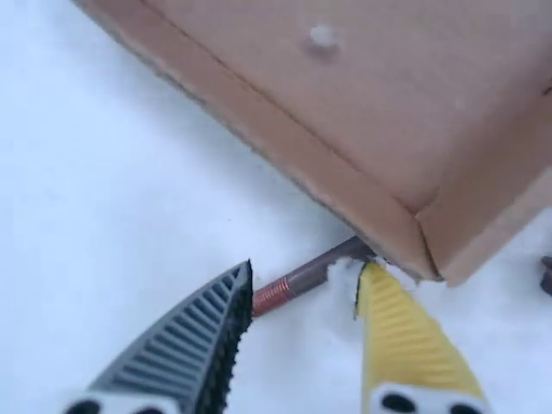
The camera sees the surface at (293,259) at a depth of 15.2 centimetres.
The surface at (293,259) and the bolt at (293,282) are 1.0 centimetres apart.
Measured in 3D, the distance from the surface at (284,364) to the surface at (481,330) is 7.7 centimetres.
